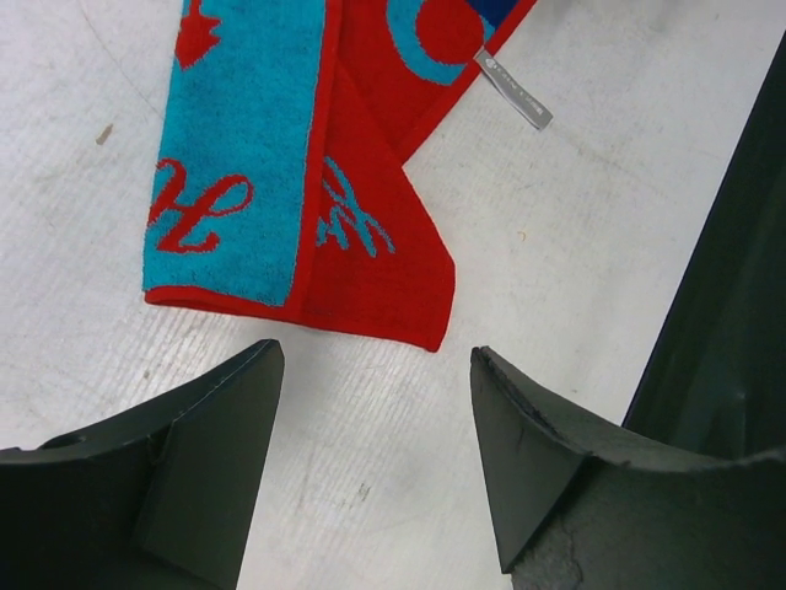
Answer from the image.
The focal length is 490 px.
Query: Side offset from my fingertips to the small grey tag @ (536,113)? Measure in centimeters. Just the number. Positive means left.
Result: -9.3
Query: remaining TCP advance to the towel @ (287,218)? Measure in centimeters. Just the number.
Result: 11.3
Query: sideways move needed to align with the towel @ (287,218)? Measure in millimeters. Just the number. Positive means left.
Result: +51
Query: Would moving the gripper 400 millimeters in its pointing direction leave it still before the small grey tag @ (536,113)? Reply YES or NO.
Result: NO
